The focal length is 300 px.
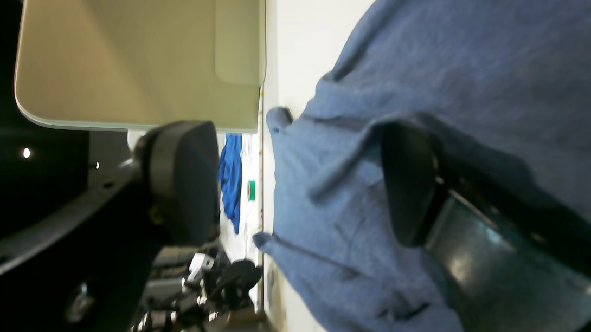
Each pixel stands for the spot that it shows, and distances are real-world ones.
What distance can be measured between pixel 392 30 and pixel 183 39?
51.9cm

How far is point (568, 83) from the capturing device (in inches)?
4.01

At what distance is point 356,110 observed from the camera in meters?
0.241

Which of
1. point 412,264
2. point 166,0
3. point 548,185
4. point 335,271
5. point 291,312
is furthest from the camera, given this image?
point 166,0

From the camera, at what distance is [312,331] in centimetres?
33.2

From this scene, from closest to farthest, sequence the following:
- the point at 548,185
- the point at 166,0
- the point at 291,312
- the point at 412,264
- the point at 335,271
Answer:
1. the point at 548,185
2. the point at 412,264
3. the point at 335,271
4. the point at 291,312
5. the point at 166,0

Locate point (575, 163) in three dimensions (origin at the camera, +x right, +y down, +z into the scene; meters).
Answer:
(0.101, -0.001, 0.100)

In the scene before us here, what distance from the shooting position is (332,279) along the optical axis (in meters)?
0.272

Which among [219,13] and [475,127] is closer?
[475,127]

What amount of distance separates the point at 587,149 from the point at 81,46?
0.719 m

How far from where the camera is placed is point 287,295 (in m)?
0.424

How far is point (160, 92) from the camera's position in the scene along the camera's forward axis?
0.601 metres

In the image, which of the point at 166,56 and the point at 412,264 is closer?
the point at 412,264

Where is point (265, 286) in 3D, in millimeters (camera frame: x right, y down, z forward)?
(-53, 219, 551)

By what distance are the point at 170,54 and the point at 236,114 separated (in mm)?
170

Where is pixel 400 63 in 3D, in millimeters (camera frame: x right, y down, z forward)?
(71, -69, 193)

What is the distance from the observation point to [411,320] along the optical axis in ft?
0.580

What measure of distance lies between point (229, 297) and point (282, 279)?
13.2 centimetres

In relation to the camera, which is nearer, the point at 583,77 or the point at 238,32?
the point at 583,77

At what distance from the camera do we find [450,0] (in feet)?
0.502

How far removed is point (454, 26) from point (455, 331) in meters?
0.159

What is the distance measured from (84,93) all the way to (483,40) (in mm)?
660

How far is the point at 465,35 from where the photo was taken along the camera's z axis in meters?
0.145
